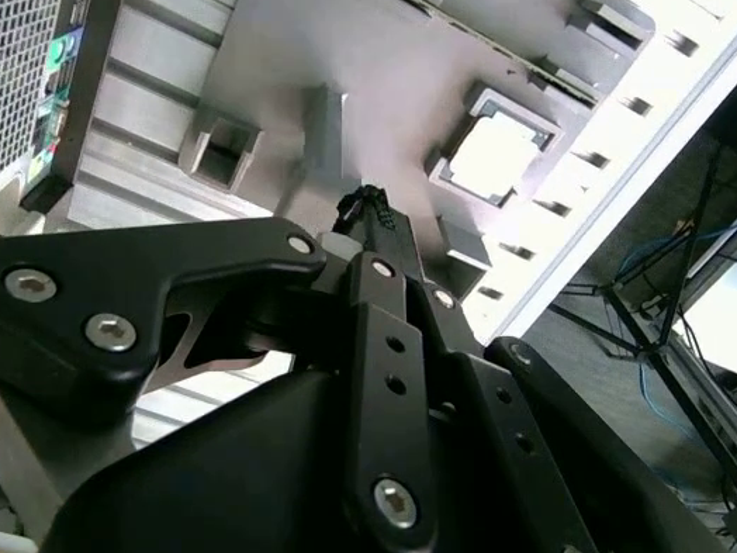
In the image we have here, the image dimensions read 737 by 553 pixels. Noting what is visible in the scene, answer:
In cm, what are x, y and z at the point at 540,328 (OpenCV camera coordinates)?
(47.1, 14.2, 155.6)

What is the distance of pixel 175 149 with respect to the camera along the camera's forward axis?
0.348m

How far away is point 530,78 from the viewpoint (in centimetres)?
32.8

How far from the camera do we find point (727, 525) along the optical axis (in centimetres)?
200.0

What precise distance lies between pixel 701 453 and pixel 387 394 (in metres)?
2.182

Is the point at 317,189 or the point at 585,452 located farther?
the point at 317,189

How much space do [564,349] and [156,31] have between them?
1498 millimetres

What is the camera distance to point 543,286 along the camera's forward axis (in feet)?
1.392

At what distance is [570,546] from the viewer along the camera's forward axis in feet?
0.237

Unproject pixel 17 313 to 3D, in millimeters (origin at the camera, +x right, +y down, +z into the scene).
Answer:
(-45, 5, 68)

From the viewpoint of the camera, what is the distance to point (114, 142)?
0.343 meters

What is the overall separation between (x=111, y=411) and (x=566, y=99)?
12.00 inches

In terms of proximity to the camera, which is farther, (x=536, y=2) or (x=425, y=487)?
(x=536, y=2)

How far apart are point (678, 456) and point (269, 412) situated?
2162 mm

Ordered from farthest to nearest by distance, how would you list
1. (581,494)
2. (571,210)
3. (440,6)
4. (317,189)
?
(571,210), (440,6), (317,189), (581,494)

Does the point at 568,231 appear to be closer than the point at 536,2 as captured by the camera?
No

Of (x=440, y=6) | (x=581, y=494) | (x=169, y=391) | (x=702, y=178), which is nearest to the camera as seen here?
(x=581, y=494)

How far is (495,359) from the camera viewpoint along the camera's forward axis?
0.401 feet

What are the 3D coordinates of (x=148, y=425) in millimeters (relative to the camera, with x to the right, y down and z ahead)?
(-195, 132, 485)

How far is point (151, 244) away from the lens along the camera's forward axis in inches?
3.65

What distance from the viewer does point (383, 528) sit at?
0.204 feet

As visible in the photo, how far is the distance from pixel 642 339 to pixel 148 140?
1102 millimetres

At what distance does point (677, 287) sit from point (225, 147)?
1.119 m
